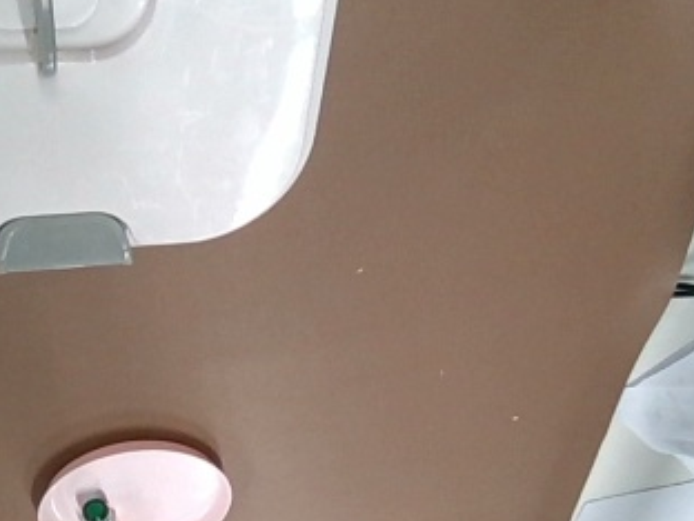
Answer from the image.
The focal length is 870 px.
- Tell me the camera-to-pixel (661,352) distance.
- 880mm
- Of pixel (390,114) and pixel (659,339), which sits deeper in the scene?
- Pixel (659,339)
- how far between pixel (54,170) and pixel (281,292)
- 314mm
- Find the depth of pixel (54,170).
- 371mm
